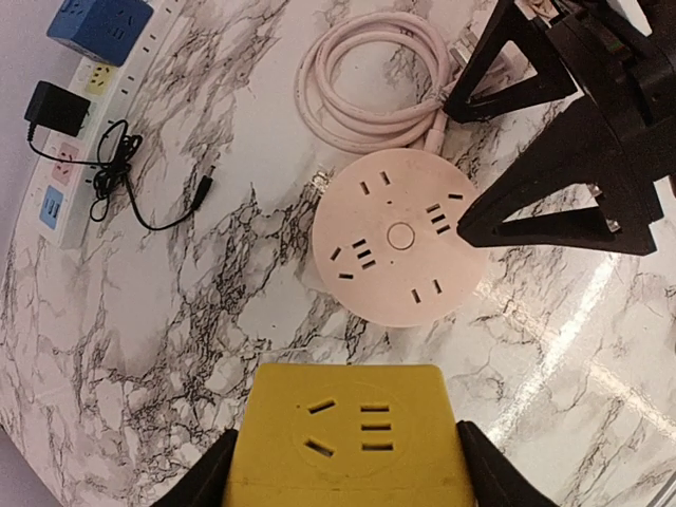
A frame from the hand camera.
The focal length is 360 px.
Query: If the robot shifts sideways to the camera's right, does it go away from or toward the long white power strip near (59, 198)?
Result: away from
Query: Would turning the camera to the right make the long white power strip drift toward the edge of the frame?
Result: yes
